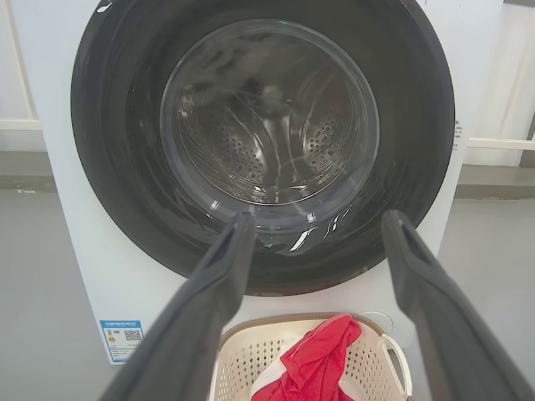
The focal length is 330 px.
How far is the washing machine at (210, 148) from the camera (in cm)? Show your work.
Actual size ≈ 57.6 cm
Edges: (47, 148), (464, 148)
Apparent size = 464 - 47 = 417 px
Distance from the camera = focal length · actual size / apparent size = 330 · 57.6 / 417 = 45.6 cm
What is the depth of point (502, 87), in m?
1.431
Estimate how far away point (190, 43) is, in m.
0.388
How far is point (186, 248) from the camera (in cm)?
46.9
